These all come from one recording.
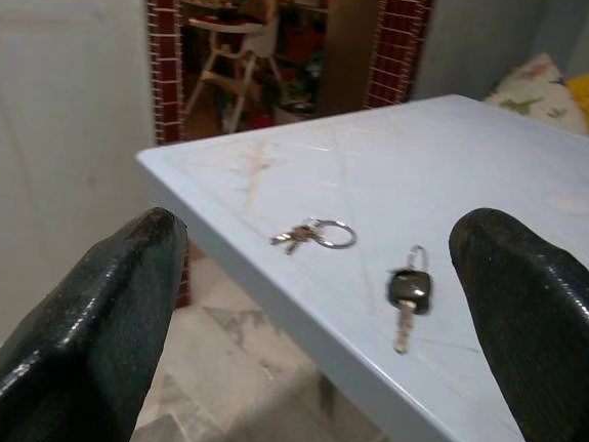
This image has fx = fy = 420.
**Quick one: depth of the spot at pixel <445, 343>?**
around 29.4 cm

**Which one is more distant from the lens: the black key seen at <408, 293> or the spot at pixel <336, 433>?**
the spot at pixel <336, 433>

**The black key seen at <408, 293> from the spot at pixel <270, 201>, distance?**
around 18.5 cm

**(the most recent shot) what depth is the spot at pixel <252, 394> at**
around 105.4 cm

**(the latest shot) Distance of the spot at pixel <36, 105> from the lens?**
around 85.3 cm

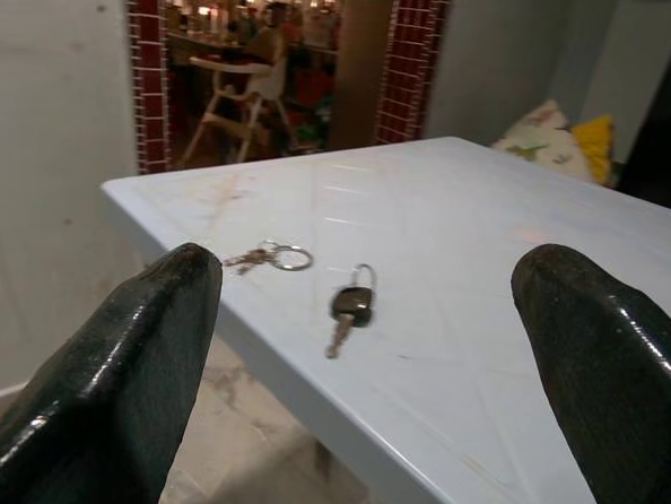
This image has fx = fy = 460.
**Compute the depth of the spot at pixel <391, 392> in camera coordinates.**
around 30.1 cm

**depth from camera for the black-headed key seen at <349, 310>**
around 35.9 cm

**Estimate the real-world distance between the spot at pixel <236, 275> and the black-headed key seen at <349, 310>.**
around 11.0 cm

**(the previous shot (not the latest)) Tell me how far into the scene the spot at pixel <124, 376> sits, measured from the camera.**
around 6.9 cm

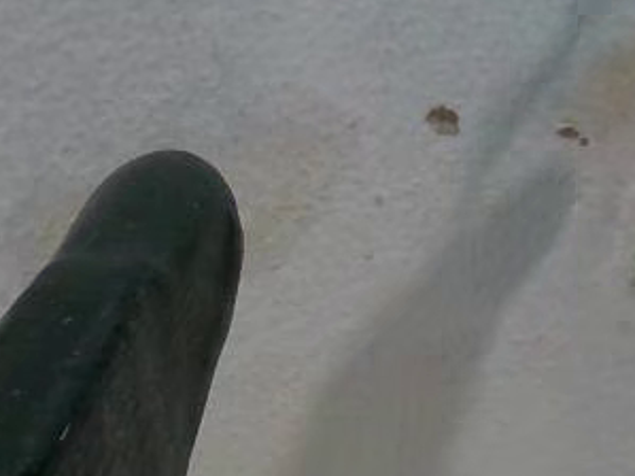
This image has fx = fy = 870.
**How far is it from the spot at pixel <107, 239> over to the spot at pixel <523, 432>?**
around 19.6 cm

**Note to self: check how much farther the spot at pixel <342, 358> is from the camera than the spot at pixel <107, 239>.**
around 14.6 cm

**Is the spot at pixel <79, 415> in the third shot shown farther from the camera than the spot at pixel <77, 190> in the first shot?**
no

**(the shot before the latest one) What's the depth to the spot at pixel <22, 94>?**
around 86.7 cm

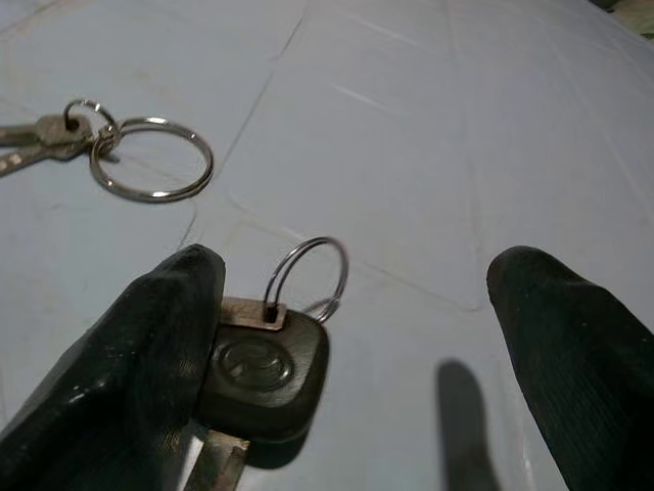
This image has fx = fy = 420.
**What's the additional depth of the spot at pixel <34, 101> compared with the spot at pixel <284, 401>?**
around 5.9 cm

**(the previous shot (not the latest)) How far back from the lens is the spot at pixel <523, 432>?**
around 25.3 cm

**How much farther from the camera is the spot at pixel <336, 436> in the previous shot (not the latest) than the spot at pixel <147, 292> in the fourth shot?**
17.3 cm

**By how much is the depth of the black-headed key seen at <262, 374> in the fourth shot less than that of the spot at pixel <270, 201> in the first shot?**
34.7 cm

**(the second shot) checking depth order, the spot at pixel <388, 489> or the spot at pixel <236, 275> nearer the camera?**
the spot at pixel <388, 489>

